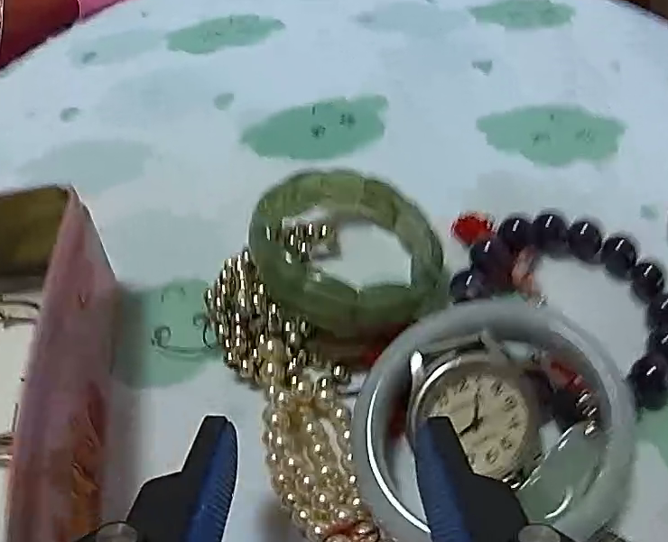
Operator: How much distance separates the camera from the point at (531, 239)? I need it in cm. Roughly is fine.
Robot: I'd say 18 centimeters.
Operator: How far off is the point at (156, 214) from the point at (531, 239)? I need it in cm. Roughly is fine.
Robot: Looks like 14 centimeters.
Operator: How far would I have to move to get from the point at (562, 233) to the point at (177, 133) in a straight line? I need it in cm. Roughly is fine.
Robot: My estimate is 17 centimeters.
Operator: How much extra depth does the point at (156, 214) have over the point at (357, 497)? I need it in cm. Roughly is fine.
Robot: That's about 8 centimeters.
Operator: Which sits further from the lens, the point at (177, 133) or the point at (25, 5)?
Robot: I'd go with the point at (25, 5).
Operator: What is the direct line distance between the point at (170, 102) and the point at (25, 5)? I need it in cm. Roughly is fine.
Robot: ~62 centimeters
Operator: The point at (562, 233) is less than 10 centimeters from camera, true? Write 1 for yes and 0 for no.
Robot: 0
